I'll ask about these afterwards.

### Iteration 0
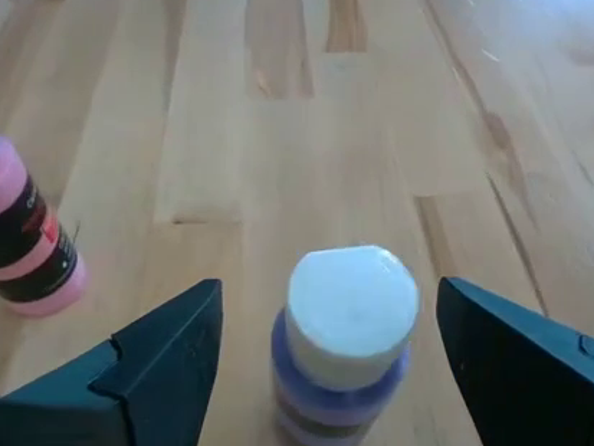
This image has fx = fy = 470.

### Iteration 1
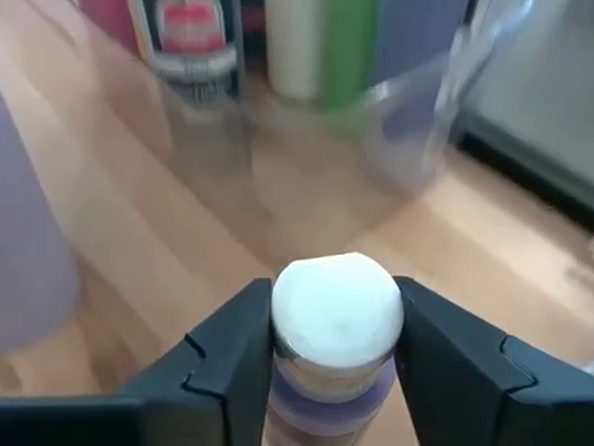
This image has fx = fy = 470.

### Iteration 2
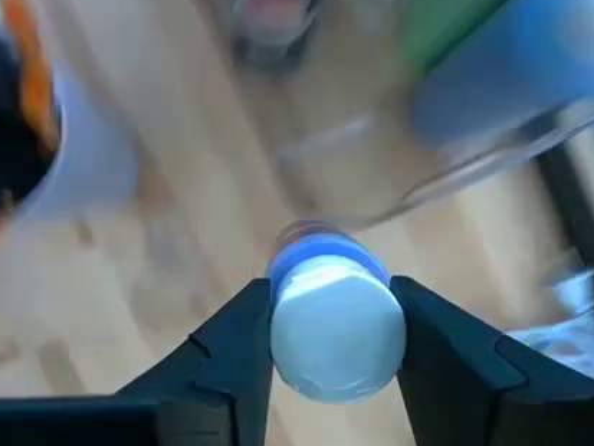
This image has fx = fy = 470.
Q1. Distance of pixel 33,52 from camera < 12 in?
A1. yes

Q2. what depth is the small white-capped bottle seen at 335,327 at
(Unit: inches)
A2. approx. 3.6 in

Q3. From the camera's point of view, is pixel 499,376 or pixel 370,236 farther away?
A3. pixel 370,236

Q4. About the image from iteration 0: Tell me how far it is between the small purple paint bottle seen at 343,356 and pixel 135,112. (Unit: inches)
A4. approx. 9.1 in

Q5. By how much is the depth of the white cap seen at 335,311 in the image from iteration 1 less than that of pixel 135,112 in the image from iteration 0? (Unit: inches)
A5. 7.1 in

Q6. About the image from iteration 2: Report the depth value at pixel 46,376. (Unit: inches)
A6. approx. 11.2 in

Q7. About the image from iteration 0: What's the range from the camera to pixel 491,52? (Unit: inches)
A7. approx. 12.7 in

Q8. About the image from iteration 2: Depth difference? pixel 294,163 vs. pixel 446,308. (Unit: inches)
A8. approx. 8.1 in

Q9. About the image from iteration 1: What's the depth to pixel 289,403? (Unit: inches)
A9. approx. 4.1 in

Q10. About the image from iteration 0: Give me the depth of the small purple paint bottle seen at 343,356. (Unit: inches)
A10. approx. 3.5 in

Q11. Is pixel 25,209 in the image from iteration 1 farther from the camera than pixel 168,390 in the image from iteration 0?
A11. yes

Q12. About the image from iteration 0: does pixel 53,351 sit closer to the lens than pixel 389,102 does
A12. yes

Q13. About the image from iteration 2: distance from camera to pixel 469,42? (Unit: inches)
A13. approx. 8.4 in

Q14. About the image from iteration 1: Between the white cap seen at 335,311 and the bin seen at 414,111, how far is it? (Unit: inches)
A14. approx. 5.1 in

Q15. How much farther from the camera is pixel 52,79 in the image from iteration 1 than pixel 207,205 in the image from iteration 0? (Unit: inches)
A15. 4.5 in

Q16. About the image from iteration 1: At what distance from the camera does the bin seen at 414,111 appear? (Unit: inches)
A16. approx. 7.8 in

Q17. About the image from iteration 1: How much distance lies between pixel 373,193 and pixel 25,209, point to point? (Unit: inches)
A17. approx. 6.3 in

